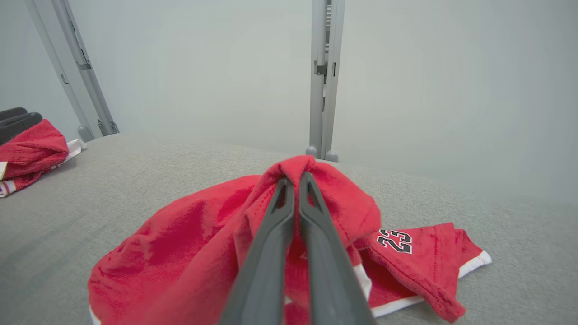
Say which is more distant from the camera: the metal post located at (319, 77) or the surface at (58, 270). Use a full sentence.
Of the pair the metal post located at (319, 77) and the surface at (58, 270), the one farther out is the metal post located at (319, 77).
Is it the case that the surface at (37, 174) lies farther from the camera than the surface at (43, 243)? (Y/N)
Y
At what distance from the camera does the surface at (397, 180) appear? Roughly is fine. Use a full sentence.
The z-distance from the camera to the surface at (397, 180) is 36 centimeters.
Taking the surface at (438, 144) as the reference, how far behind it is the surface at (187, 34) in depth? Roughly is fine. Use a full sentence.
The surface at (187, 34) is farther from the camera than the surface at (438, 144) by 14 centimeters.
